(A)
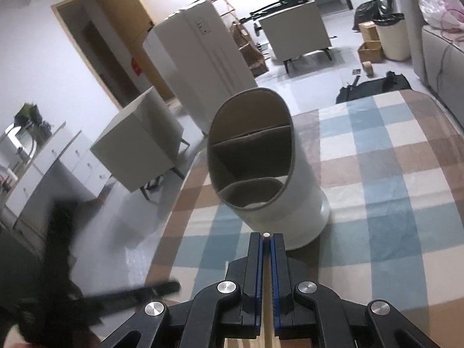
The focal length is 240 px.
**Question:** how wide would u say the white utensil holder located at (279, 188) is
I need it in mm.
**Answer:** 108 millimetres.

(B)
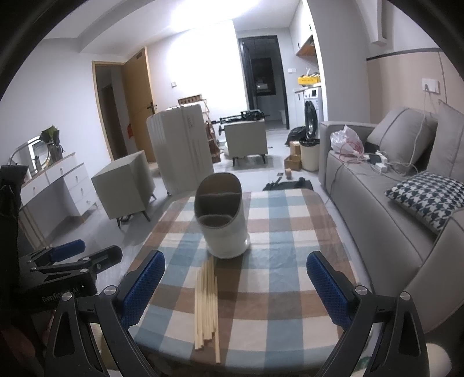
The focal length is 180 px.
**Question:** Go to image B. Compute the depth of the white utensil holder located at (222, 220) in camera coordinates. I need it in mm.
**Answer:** 384 millimetres.

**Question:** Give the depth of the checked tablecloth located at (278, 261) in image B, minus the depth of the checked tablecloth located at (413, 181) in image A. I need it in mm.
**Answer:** 103 millimetres.

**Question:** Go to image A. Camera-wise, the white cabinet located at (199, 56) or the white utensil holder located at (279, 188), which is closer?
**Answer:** The white utensil holder.

